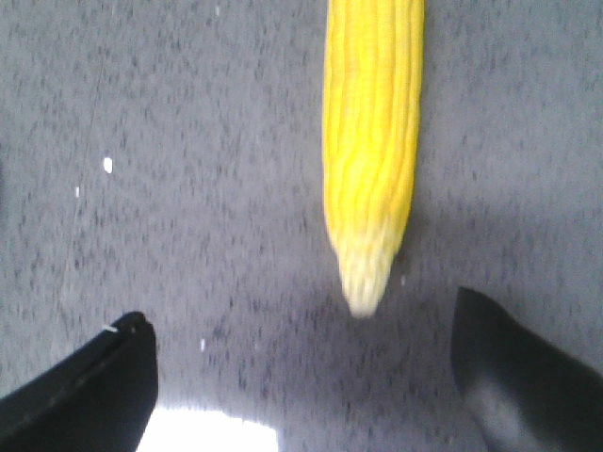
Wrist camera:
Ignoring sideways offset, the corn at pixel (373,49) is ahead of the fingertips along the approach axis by 14 centimeters.
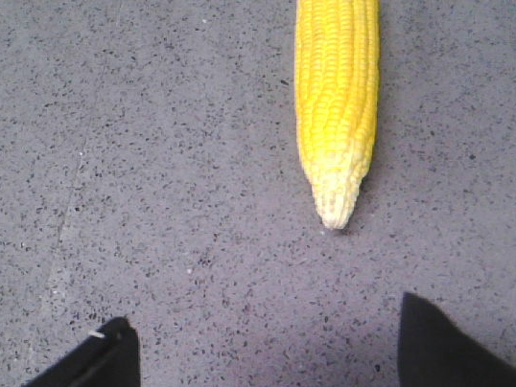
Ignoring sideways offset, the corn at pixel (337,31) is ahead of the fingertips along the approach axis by 20 centimeters.
